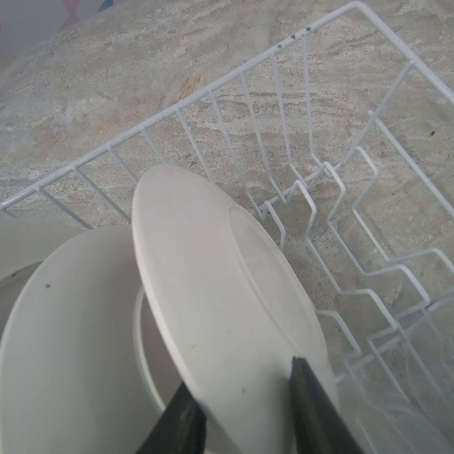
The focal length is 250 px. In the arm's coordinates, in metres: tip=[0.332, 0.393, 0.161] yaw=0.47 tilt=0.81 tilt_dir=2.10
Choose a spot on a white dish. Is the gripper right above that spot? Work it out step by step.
White dish: pixel (70, 401)
Spot straight below the gripper: (246, 372)
Error right in the image: about -0.060 m
Error up in the image: about -0.008 m
Image right, in the arm's axes = (cos(yaw), sin(yaw)) = (cos(0.47), sin(0.47)) = (0.892, 0.453)
Image up, in the arm's axes = (-sin(yaw), cos(yaw)) = (-0.453, 0.892)
Move = error right * image right + error up * image up = -0.060 * (0.892, 0.453) + (-0.008) * (-0.453, 0.892) = (-0.050, -0.034) m
New position = tip + move = (0.332, 0.393) + (-0.050, -0.034) = (0.282, 0.359) m
Length of the move = sqrt((-0.050)^2 + (-0.034)^2) = 0.060 m
Lined up (within 0.02 m)? 0.060 >= 0.02, so no
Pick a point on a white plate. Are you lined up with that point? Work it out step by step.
White plate: pixel (229, 301)
Spot straight below the gripper: (246, 372)
Error right in the image: about -0.006 m
Error up in the image: about 0.023 m
Image right, in the arm's axes = (cos(yaw), sin(yaw)) = (cos(0.47), sin(0.47)) = (0.892, 0.453)
Image up, in the arm's axes = (-sin(yaw), cos(yaw)) = (-0.453, 0.892)
Move = error right * image right + error up * image up = -0.006 * (0.892, 0.453) + 0.023 * (-0.453, 0.892) = (-0.016, 0.018) m
New position = tip + move = (0.332, 0.393) + (-0.016, 0.018) = (0.316, 0.411) m
Length of the move = sqrt((-0.016)^2 + 0.018^2) = 0.024 m
Lined up (within 0.02 m)? 0.024 >= 0.02, so no
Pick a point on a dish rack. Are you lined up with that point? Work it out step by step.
Dish rack: pixel (280, 167)
Spot straight below the gripper: (246, 372)
Error right in the image: about 0.028 m
Error up in the image: about 0.166 m
Image right, in the arm's axes = (cos(yaw), sin(yaw)) = (cos(0.47), sin(0.47)) = (0.892, 0.453)
Image up, in the arm's axes = (-sin(yaw), cos(yaw)) = (-0.453, 0.892)
Move = error right * image right + error up * image up = 0.028 * (0.892, 0.453) + 0.166 * (-0.453, 0.892) = (-0.050, 0.161) m
New position = tip + move = (0.332, 0.393) + (-0.050, 0.161) = (0.282, 0.554) m
Length of the move = sqrt((-0.050)^2 + 0.161^2) = 0.169 m
Lined up (within 0.02 m)? 0.169 >= 0.02, so no
